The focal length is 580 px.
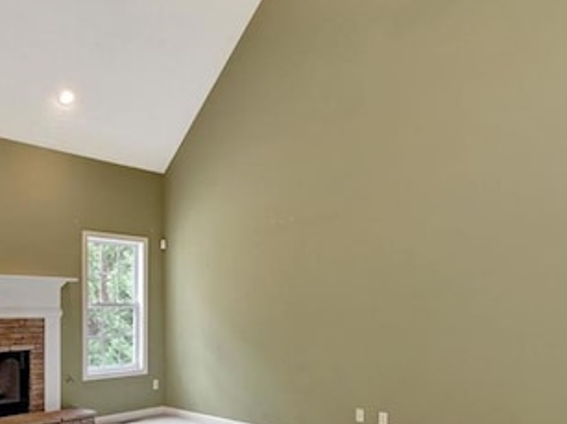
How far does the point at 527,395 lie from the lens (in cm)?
427

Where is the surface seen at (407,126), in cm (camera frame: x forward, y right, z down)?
(505, 98, -68)

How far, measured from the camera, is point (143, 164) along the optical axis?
6.72 metres

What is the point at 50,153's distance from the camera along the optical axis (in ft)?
19.2

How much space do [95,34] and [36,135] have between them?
1.28m

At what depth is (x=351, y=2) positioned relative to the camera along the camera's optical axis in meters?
5.40

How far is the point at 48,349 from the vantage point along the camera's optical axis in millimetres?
5531

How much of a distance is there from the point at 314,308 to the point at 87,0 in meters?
3.31

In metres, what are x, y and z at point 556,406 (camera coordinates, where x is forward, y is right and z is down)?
(4.15, 1.87, 1.36)

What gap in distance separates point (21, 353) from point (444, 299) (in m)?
3.99

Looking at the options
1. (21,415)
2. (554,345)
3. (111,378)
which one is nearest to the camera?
(554,345)

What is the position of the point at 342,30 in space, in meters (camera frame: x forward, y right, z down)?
(5.47, 0.49, -1.59)

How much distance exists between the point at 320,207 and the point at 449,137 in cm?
129

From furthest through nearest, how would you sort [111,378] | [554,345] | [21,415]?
[111,378] → [21,415] → [554,345]

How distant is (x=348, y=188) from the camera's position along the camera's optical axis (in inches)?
211

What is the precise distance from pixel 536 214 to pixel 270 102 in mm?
2732

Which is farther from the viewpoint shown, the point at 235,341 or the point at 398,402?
the point at 235,341

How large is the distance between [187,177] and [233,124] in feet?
2.94

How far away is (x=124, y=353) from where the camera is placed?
6.41 meters

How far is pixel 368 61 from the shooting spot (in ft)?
17.4

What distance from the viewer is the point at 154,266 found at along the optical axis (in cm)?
674

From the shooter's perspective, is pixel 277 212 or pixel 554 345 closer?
pixel 554 345

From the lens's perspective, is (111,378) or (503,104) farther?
(111,378)
